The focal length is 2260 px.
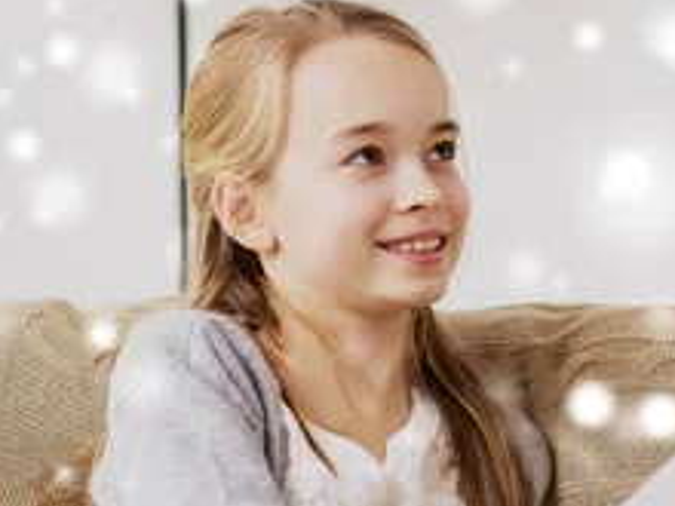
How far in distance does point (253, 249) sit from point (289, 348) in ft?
0.32

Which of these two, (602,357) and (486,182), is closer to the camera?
(602,357)

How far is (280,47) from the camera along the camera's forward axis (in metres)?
1.58

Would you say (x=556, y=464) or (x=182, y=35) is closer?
(x=556, y=464)

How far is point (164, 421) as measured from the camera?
142cm

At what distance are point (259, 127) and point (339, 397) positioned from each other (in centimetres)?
20

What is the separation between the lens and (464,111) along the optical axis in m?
2.44

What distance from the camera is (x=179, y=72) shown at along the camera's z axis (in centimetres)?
248

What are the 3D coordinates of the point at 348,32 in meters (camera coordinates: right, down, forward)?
(0.01, -0.15, 1.57)

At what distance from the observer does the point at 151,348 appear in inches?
58.2

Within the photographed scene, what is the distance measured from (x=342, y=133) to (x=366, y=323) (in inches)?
5.3

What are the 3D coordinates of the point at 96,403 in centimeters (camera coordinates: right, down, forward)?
(-18, 11, 167)

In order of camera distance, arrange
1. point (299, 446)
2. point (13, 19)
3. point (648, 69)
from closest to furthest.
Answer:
1. point (299, 446)
2. point (648, 69)
3. point (13, 19)

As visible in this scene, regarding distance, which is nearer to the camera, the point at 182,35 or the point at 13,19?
the point at 182,35

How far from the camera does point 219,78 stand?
1.63 meters

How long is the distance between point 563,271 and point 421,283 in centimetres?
87

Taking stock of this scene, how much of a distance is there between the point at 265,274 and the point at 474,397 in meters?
0.18

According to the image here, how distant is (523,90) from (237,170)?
2.80ft

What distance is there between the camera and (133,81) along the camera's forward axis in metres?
2.77

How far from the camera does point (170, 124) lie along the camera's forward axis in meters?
2.74

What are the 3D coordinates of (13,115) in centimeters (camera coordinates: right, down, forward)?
(-40, -17, 285)

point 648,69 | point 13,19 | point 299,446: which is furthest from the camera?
point 13,19

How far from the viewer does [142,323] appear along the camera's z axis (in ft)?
5.00
